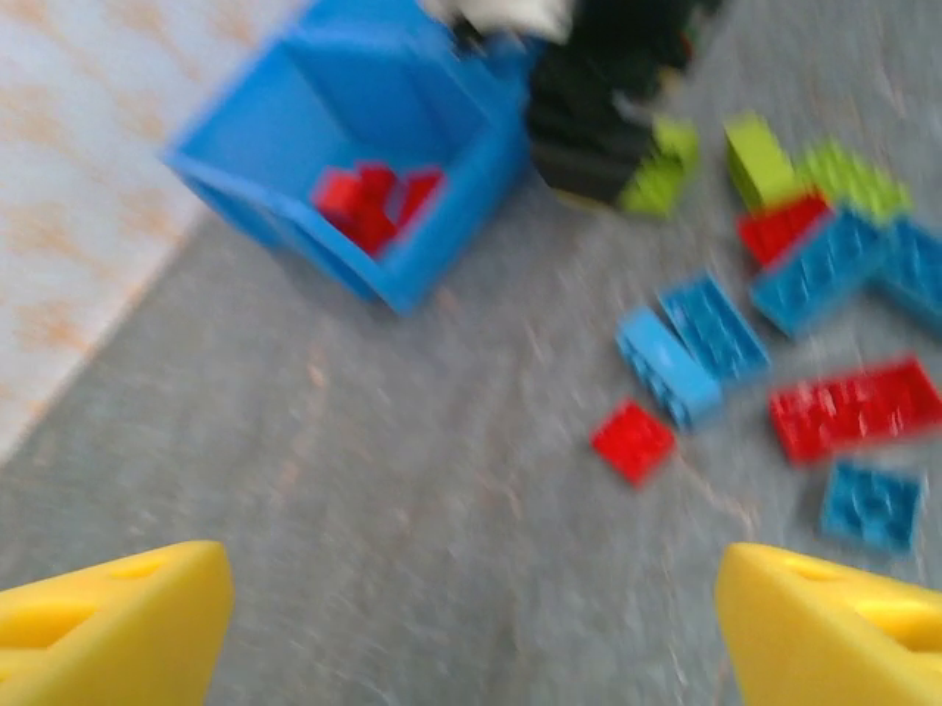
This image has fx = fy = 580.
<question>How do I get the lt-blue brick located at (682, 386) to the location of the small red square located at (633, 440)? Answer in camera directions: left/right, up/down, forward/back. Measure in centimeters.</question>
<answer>2.2 centimeters left / 2.8 centimeters down / 0.9 centimeters forward.</answer>
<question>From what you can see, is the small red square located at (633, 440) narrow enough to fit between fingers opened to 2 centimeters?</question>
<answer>No.</answer>
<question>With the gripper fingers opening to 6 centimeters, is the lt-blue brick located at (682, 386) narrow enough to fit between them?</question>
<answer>Yes.</answer>
